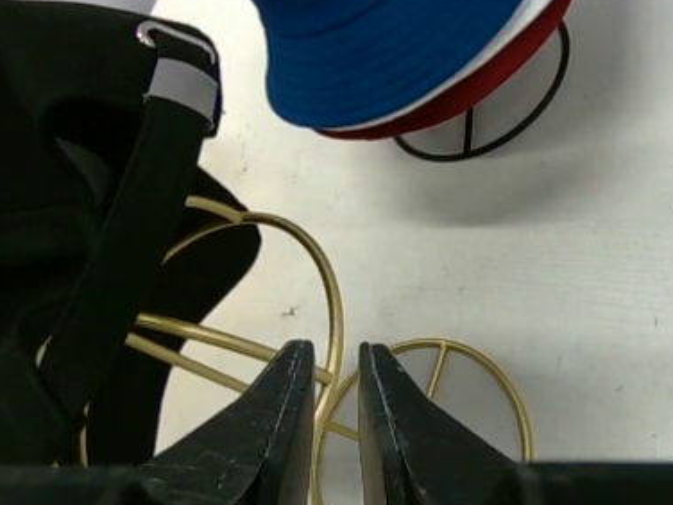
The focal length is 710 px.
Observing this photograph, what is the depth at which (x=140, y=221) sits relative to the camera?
0.181 m

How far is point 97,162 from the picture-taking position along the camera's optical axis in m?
0.205

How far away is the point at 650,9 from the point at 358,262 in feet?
0.830

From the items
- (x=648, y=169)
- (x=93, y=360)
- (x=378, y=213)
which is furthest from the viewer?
(x=378, y=213)

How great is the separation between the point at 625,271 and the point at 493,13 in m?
0.156

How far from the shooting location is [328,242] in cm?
52.9

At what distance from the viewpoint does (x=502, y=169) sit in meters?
0.465

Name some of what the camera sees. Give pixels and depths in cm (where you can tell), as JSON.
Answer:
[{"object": "red brim", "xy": [519, 52], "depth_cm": 36.2}, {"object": "black wire stand", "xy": [484, 135]}]

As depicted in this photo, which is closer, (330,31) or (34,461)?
(34,461)

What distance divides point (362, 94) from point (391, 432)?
0.307 metres

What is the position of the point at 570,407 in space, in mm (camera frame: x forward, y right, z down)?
(370, 123, 82)

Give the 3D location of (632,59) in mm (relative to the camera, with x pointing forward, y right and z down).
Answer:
(443, 187, -121)

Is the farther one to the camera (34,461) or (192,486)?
(34,461)

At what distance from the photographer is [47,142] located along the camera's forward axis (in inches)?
7.72

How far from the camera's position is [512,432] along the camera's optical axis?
1.256ft

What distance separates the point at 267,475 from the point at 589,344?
0.333m

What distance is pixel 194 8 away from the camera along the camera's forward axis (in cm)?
82.7

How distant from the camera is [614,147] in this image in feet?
1.386
